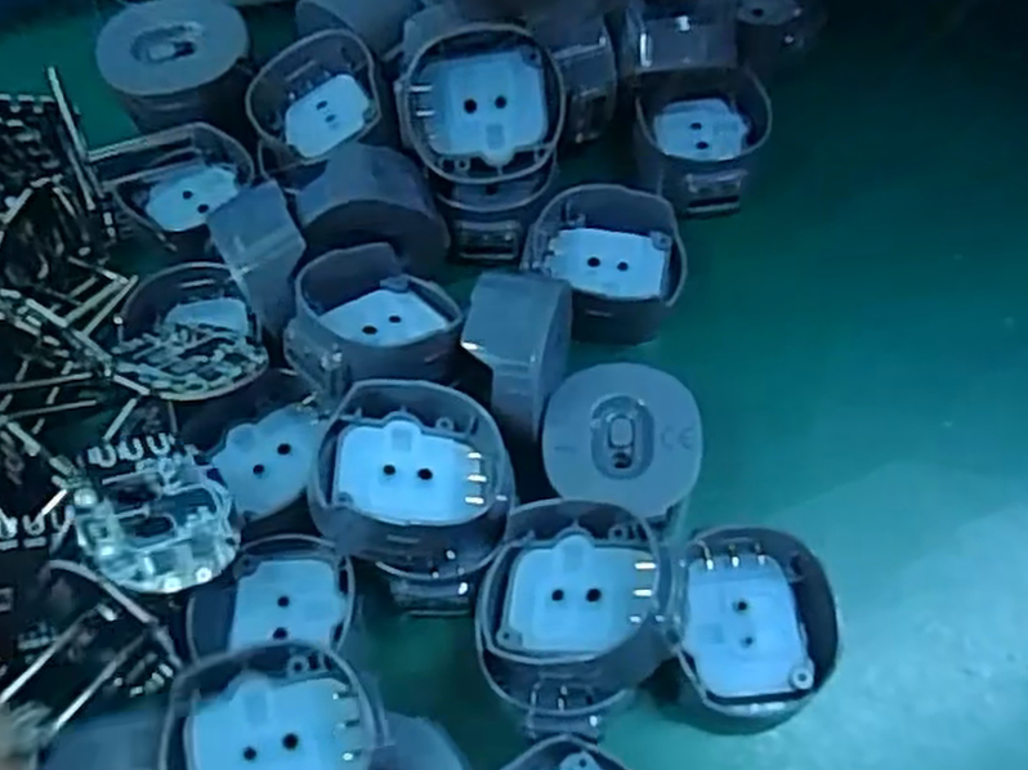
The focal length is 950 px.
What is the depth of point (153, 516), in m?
0.135
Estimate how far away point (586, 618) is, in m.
0.129
